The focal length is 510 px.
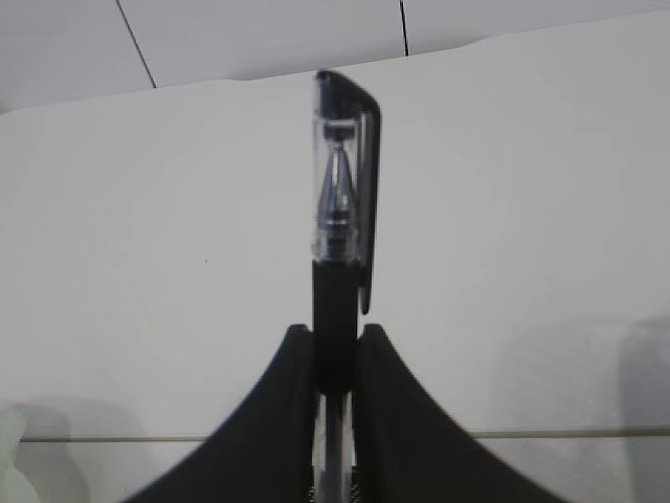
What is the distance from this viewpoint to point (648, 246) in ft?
1.192

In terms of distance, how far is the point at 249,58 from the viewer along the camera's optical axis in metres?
0.769

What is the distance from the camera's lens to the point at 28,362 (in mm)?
407

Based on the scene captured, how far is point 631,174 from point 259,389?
1.416 feet

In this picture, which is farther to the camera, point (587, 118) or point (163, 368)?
point (587, 118)

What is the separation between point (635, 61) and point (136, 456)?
61.8cm

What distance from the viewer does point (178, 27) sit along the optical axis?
2.453 feet

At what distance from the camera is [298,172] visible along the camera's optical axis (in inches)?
21.29

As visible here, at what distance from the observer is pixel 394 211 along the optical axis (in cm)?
45.5

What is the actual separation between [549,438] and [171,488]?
0.866ft

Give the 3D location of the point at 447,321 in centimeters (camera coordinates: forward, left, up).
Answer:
(34.9, -7.5, -6.1)

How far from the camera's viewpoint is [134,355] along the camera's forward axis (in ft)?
1.269

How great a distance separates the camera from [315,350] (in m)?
0.105

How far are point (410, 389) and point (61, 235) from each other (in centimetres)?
54.4

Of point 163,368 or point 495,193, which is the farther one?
point 495,193

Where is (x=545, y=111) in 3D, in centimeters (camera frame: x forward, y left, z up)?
(53.4, -21.5, 12.3)

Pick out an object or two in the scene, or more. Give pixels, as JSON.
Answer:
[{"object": "black-capped clear pen", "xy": [339, 209]}]

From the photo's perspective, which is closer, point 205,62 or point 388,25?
point 388,25
